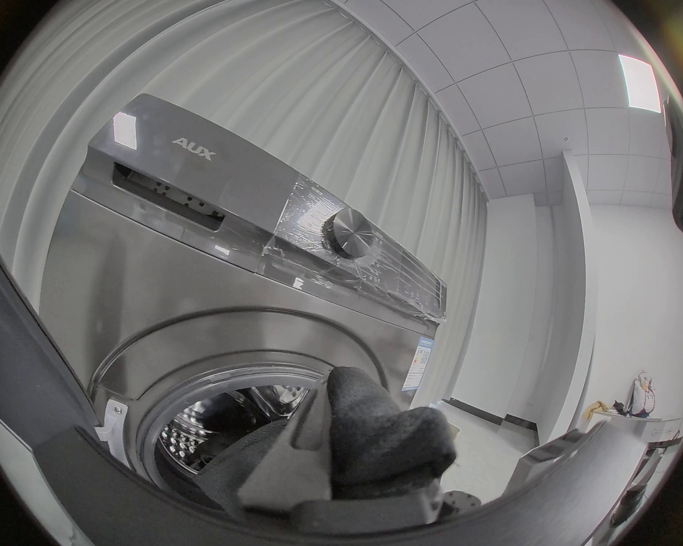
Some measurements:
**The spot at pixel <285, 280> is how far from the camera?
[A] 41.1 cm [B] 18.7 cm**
[B]

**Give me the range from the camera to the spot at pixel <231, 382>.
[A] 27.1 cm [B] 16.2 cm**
[B]

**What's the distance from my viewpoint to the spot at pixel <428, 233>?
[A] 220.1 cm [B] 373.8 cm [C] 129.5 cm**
[C]

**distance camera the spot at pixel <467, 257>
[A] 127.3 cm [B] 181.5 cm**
[B]

